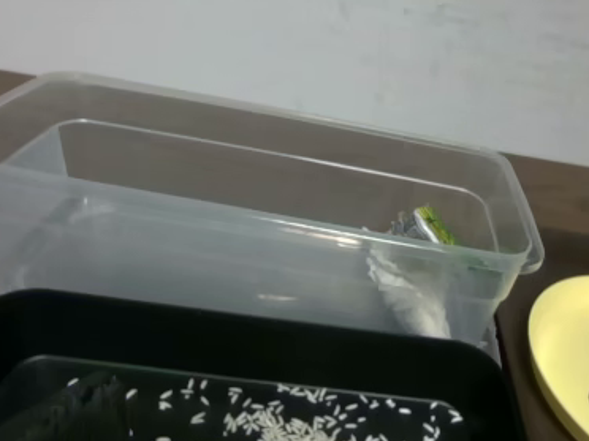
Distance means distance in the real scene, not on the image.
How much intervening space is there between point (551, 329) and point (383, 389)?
13.5cm

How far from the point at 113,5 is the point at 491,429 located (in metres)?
0.546

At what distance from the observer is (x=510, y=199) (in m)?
0.299

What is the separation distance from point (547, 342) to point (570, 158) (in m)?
0.346

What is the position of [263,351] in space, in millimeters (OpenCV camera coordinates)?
(-16, 71, 283)

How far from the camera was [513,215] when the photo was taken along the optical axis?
11.31 inches

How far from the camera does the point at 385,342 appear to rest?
27.4 centimetres

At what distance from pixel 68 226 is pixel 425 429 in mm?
217

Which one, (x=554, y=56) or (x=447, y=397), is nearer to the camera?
(x=447, y=397)

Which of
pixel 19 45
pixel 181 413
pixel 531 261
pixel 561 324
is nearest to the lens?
pixel 531 261

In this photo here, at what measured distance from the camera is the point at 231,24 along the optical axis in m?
0.560

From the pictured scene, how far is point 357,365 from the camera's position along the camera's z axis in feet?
0.924

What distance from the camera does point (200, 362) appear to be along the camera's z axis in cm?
28.9

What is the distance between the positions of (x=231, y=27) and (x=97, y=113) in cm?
23.6

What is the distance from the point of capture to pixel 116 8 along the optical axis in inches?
22.42

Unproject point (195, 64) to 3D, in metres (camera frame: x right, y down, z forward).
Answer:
(-0.108, -0.175, 0.590)

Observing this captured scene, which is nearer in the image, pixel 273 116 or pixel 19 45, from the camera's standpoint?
pixel 273 116

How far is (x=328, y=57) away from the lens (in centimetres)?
56.4

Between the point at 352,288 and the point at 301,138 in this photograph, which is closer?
the point at 352,288

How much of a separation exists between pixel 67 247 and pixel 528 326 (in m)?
0.276

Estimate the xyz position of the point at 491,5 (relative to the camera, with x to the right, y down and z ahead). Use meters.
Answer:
(0.205, -0.224, 0.509)

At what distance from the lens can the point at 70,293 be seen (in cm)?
28.1

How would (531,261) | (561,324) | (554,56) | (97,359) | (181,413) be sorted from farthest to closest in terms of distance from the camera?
(554,56)
(561,324)
(97,359)
(181,413)
(531,261)
